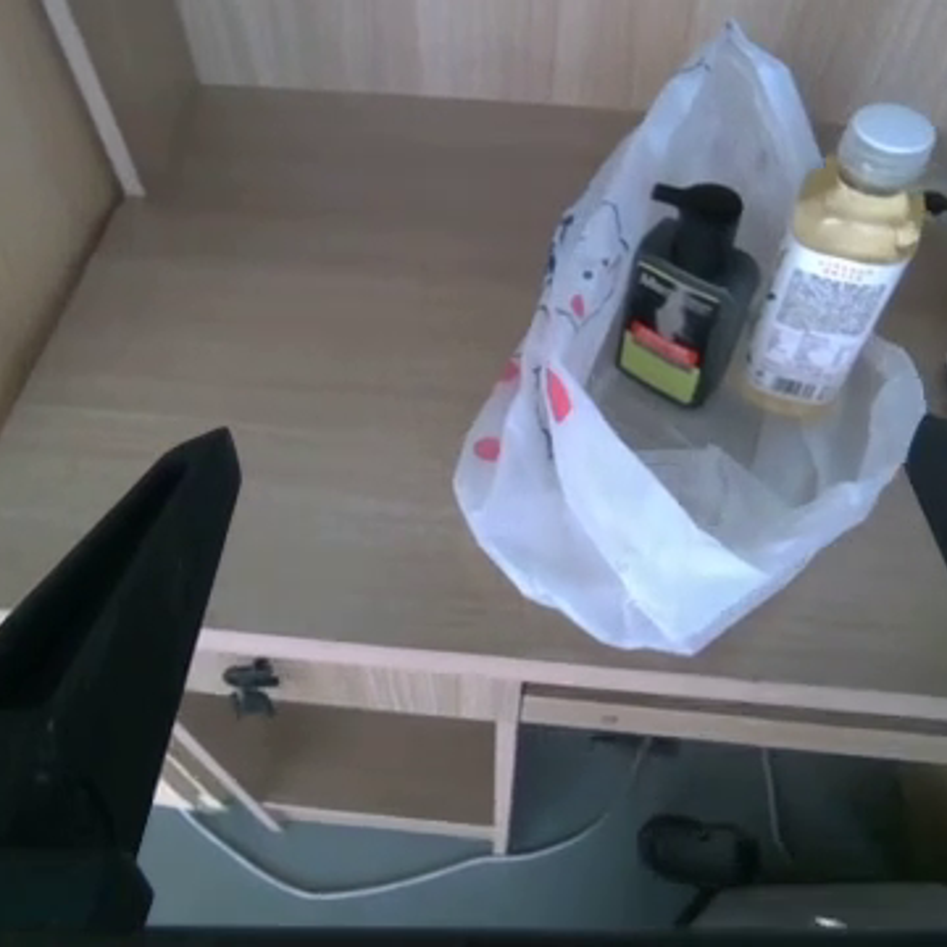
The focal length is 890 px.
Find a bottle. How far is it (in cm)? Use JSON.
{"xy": [853, 235], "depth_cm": 41.7}
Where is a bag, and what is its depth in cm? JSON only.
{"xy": [651, 509], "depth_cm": 38.4}
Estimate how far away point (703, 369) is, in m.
0.494
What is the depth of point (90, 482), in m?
0.491
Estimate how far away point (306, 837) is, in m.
1.052
